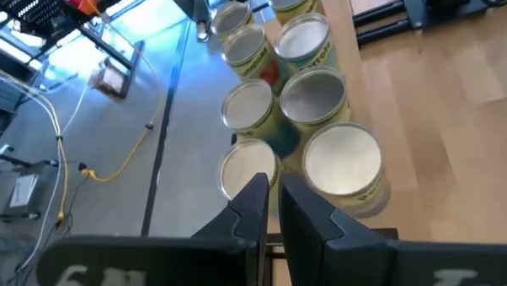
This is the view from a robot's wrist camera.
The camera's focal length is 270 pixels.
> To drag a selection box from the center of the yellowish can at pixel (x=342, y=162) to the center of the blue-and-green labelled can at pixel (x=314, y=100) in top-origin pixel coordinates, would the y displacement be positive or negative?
negative
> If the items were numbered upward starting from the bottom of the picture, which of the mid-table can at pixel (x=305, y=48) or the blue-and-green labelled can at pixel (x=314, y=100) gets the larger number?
the mid-table can
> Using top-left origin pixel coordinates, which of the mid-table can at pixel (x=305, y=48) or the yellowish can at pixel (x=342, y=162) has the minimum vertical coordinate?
the mid-table can
